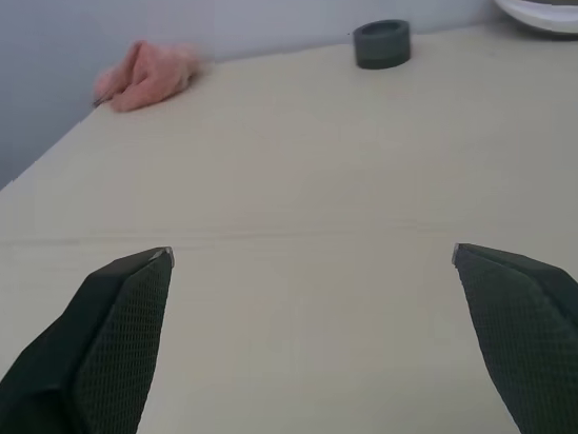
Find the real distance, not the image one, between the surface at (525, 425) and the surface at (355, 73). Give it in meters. 0.460 m
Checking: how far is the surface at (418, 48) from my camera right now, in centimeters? 50.7 cm
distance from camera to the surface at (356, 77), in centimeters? 47.5 cm
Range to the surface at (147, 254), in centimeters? 9.4 cm
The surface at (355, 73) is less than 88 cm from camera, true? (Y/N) Y
